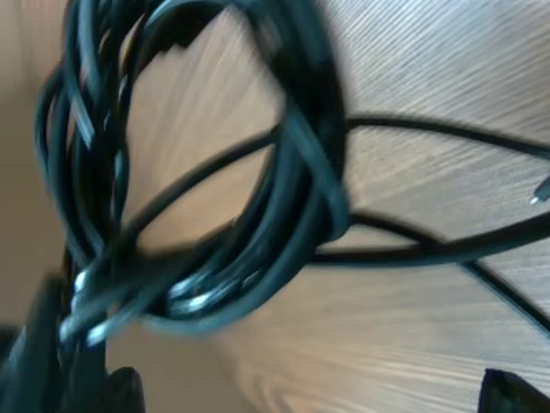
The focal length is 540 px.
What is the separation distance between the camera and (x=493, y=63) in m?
0.21

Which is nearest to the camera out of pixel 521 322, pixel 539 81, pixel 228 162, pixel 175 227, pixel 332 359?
pixel 539 81

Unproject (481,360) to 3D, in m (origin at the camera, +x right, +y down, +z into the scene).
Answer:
(0.130, 0.097, 0.327)

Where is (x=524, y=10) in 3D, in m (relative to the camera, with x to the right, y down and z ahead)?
(0.090, -0.071, 0.185)

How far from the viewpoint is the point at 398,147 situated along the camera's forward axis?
28.0cm

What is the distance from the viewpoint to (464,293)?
30.3 centimetres

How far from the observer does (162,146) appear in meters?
0.56

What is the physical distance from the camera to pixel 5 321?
0.81 metres

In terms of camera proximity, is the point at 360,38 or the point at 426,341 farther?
the point at 426,341

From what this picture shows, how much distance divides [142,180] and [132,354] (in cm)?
33.3

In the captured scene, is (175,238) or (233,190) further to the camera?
(175,238)

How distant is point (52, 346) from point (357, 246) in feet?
0.80

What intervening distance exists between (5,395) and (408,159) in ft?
0.68

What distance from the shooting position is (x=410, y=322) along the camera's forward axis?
368 mm

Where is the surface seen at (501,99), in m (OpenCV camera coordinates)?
(0.094, -0.044, 0.214)

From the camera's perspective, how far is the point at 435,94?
240 millimetres

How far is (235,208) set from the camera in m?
0.50

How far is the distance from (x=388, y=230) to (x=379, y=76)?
0.10 m

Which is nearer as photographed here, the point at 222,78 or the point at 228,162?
the point at 222,78

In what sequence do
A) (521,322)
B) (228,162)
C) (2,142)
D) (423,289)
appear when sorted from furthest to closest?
(2,142) > (228,162) > (423,289) > (521,322)

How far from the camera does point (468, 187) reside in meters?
0.26

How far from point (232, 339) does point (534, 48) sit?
66.5cm
